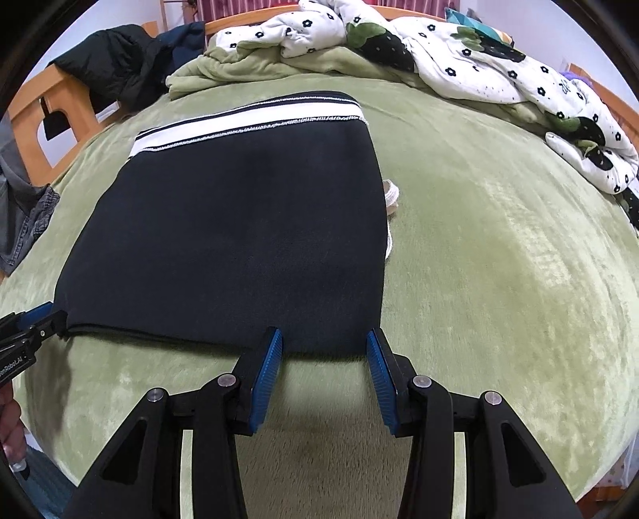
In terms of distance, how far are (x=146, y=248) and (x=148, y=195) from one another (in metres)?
0.070

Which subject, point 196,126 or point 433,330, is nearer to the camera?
point 433,330

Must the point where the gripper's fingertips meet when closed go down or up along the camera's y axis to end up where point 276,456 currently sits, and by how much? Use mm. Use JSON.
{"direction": "down", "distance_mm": 65}

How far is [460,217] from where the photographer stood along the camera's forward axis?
20.3cm

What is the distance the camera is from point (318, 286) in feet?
0.432

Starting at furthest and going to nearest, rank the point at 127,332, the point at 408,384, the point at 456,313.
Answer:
1. the point at 456,313
2. the point at 127,332
3. the point at 408,384

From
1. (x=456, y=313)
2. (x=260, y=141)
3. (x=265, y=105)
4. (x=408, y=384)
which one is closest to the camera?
(x=408, y=384)

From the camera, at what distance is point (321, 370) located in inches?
5.29

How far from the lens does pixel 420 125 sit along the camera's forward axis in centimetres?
31.2

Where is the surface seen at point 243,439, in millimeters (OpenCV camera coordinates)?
(-46, 95, 110)

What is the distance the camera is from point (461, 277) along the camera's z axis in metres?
0.167

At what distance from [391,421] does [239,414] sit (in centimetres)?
4.9

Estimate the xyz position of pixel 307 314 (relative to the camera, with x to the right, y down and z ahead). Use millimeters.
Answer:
(-9, 23, 128)

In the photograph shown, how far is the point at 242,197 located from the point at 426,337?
0.154 meters

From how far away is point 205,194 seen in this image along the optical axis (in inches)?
6.46

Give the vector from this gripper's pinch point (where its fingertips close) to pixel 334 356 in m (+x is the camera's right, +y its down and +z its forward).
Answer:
(0.005, 0.013, 0.010)

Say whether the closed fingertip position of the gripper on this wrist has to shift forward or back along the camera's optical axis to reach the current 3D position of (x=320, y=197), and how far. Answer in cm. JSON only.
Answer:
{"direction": "forward", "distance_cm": 2.2}

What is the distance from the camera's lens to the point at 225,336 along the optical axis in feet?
0.395

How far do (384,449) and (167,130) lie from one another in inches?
15.19

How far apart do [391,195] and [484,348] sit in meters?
0.134

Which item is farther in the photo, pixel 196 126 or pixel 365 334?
pixel 196 126

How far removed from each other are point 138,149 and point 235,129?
0.540ft

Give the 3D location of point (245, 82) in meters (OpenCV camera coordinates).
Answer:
(-0.215, -0.523, 0.505)

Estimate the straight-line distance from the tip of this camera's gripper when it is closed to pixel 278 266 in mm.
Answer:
48

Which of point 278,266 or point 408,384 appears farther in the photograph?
point 278,266

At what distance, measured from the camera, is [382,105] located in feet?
1.161

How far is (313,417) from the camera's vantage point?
11.9cm
